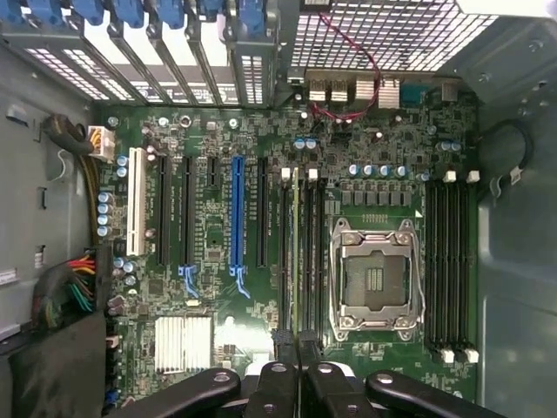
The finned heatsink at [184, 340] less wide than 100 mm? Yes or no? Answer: Yes
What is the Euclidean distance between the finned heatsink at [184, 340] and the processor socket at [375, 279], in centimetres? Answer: 16.6 cm
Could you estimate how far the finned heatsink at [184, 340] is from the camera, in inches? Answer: 10.9 in
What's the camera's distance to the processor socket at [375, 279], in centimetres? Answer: 29.1 cm
